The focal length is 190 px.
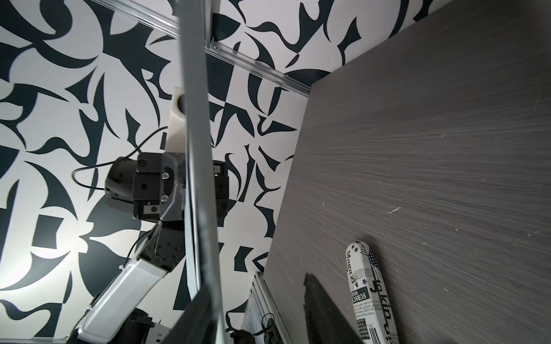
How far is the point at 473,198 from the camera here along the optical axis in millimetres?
231

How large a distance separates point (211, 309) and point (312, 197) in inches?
19.79

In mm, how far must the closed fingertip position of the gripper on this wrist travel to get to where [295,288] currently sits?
498

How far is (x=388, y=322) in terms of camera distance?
26.8 centimetres

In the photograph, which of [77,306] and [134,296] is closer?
[134,296]

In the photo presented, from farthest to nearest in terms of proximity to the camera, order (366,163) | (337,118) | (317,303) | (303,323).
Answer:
(337,118), (303,323), (366,163), (317,303)

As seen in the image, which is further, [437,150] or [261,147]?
[261,147]

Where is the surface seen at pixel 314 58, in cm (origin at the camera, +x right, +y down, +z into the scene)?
(15.1, -32.9, 58.8)

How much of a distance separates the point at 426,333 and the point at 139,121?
812 millimetres

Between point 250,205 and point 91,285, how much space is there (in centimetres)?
57.3

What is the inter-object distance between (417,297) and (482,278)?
0.256 feet

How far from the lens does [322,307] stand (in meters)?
0.07

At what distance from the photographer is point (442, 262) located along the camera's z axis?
24.4 centimetres

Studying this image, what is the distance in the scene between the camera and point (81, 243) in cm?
61.1

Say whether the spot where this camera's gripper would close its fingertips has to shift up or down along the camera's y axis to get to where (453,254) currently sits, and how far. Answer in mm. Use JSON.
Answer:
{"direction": "down", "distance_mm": 42}

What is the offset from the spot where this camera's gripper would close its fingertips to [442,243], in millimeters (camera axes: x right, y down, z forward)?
(229, 34, 153)

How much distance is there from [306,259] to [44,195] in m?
0.79

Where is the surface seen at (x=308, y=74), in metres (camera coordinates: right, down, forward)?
(0.155, -0.327, 0.682)

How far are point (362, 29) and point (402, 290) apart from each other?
1.619 feet

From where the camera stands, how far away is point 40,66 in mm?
561

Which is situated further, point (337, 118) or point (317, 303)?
point (337, 118)

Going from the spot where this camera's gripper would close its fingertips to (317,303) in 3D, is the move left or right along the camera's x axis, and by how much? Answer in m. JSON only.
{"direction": "right", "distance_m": 0.019}

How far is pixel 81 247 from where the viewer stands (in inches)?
24.08

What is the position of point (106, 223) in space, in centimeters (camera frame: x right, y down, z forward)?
(-51.7, 15.0, 62.6)

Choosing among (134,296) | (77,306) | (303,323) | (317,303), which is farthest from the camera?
(77,306)

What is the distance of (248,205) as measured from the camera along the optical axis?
760mm

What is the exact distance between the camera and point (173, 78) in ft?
2.14
